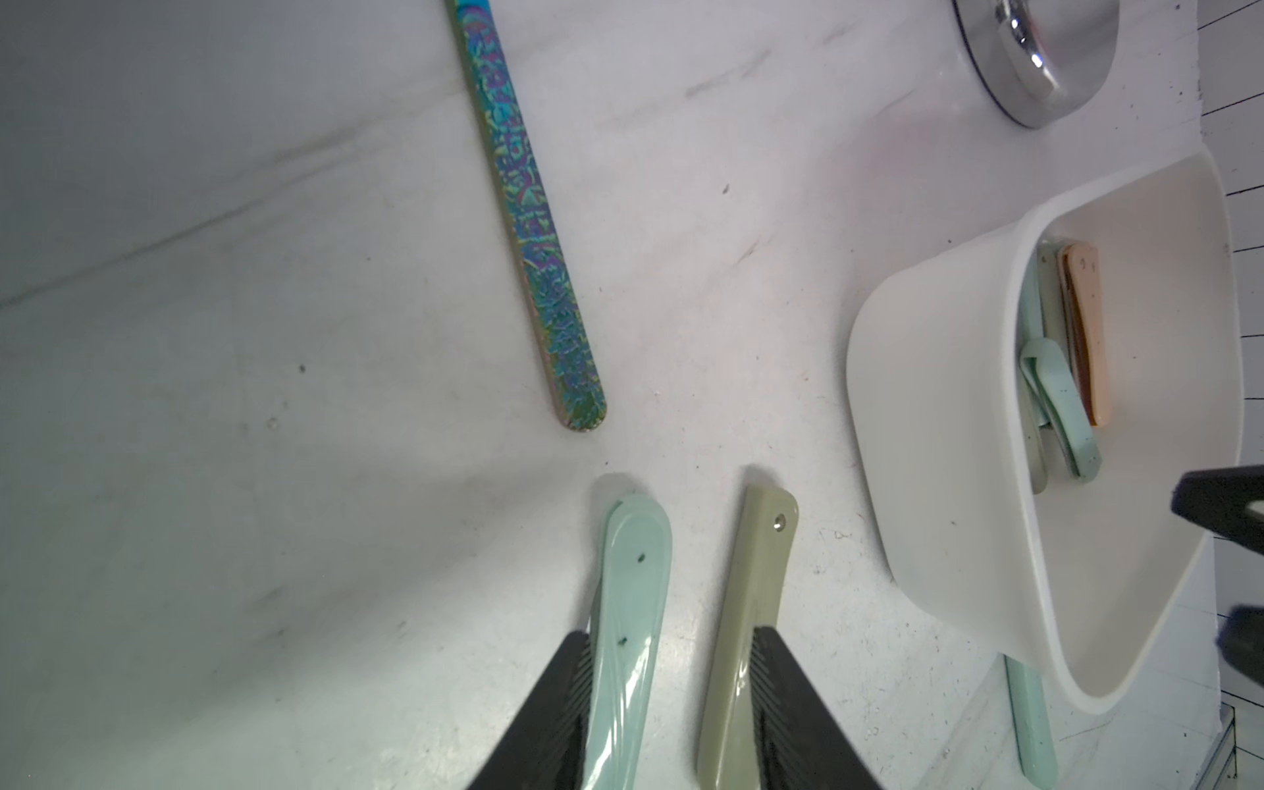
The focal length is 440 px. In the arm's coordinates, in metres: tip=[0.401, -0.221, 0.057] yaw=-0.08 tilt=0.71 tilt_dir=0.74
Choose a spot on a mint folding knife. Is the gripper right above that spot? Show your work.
Mint folding knife: at (632, 601)
Where the gripper would land: (654, 648)
Error right in the image ≈ 0.014 m, ignoring height (the point only appears left of the landing spot because of the viewpoint)
Error up in the image ≈ -0.006 m, ignoring height (the point only appears above the landing spot because of the viewpoint)
Image right, in the arm's axes = (cos(yaw), sin(yaw)) = (cos(-0.08), sin(-0.08)) = (0.997, -0.080)
Image up, in the arm's axes = (-sin(yaw), cos(yaw)) = (0.080, 0.997)
Move = error right × image right + error up × image up = 0.014 × (0.997, -0.080) + (-0.006) × (0.080, 0.997) = (0.013, -0.007) m
Target = tip + move = (0.401, -0.221) + (0.013, -0.007) = (0.414, -0.228) m
Distance to move = √(0.013² + (-0.007)²) = 0.015 m
Lined up (within 0.02 m)? 0.015 < 0.02, so yes
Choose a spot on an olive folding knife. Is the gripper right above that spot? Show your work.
Olive folding knife: at (749, 601)
Where the gripper would land: (654, 648)
Error right in the image ≈ 0.052 m
Error up in the image ≈ -0.011 m, ignoring height (the point only appears above the landing spot because of the viewpoint)
Image right, in the arm's axes = (cos(yaw), sin(yaw)) = (cos(-0.08), sin(-0.08)) = (0.997, -0.080)
Image up, in the arm's axes = (-sin(yaw), cos(yaw)) = (0.080, 0.997)
Move = error right × image right + error up × image up = 0.052 × (0.997, -0.080) + (-0.011) × (0.080, 0.997) = (0.051, -0.015) m
Target = tip + move = (0.401, -0.221) + (0.051, -0.015) = (0.452, -0.236) m
Distance to move = √(0.051² + (-0.015)²) = 0.053 m
Lined up (within 0.02 m)? 0.053 ≥ 0.02, so no
